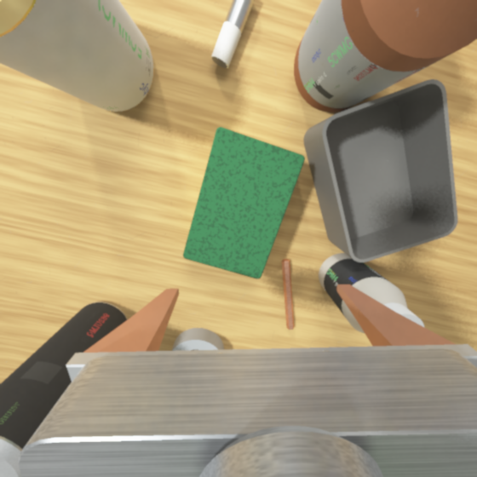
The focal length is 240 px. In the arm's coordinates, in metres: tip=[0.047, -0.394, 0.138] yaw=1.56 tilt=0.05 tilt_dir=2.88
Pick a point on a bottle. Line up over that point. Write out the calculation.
Bottle: pixel (364, 282)
Going straight down, the gripper lands at: (251, 255)
Error right in the image ≈ 0.084 m
Error up in the image ≈ -0.017 m
Image right, in the arm's axes = (cos(yaw), sin(yaw)) = (cos(1.56), sin(1.56)) = (0.011, 1.000)
Image up, in the arm's axes = (-sin(yaw), cos(yaw)) = (-1.000, 0.011)
Move = error right × image right + error up × image up = 0.084 × (0.011, 1.000) + (-0.017) × (-1.000, 0.011) = (0.018, 0.084) m
Goal = tip + move = (0.047, -0.394) + (0.018, 0.084) = (0.065, -0.310) m
Length of the move = √(0.018² + 0.084²) = 0.086 m
Lined up already (within 0.02 m)? 0.086 ≥ 0.02, so no
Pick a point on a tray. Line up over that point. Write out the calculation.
Tray: pixel (386, 172)
Going straight down, the gripper lands at: (251, 255)
Error right in the image ≈ 0.123 m
Error up in the image ≈ 0.061 m
Image right, in the arm's axes = (cos(yaw), sin(yaw)) = (cos(1.56), sin(1.56)) = (0.011, 1.000)
Image up, in the arm's axes = (-sin(yaw), cos(yaw)) = (-1.000, 0.011)
Move = error right × image right + error up × image up = 0.123 × (0.011, 1.000) + 0.061 × (-1.000, 0.011) = (-0.060, 0.124) m
Goal = tip + move = (0.047, -0.394) + (-0.060, 0.124) = (-0.013, -0.270) m
Length of the move = √((-0.060)² + 0.124²) = 0.138 m
Lined up already (within 0.02 m)? 0.138 ≥ 0.02, so no
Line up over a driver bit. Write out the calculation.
Driver bit: pixel (288, 293)
Going straight down, the gripper lands at: (251, 255)
Error right in the image ≈ 0.039 m
Error up in the image ≈ -0.054 m
Image right, in the arm's axes = (cos(yaw), sin(yaw)) = (cos(1.56), sin(1.56)) = (0.011, 1.000)
Image up, in the arm's axes = (-sin(yaw), cos(yaw)) = (-1.000, 0.011)
Move = error right × image right + error up × image up = 0.039 × (0.011, 1.000) + (-0.054) × (-1.000, 0.011) = (0.054, 0.038) m
Goal = tip + move = (0.047, -0.394) + (0.054, 0.038) = (0.101, -0.356) m
Length of the move = √(0.054² + 0.038²) = 0.066 m
Lined up already (within 0.02 m)? 0.066 ≥ 0.02, so no
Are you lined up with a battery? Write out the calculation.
Battery: pixel (231, 31)
Going straight down, the gripper lands at: (251, 255)
Error right in the image ≈ -0.012 m
Error up in the image ≈ 0.162 m
Image right, in the arm's axes = (cos(yaw), sin(yaw)) = (cos(1.56), sin(1.56)) = (0.011, 1.000)
Image up, in the arm's axes = (-sin(yaw), cos(yaw)) = (-1.000, 0.011)
Move = error right × image right + error up × image up = -0.012 × (0.011, 1.000) + 0.162 × (-1.000, 0.011) = (-0.162, -0.010) m
Goal = tip + move = (0.047, -0.394) + (-0.162, -0.010) = (-0.115, -0.404) m
Length of the move = √((-0.162)² + (-0.010)²) = 0.162 m
Lined up (within 0.02 m)? 0.162 ≥ 0.02, so no
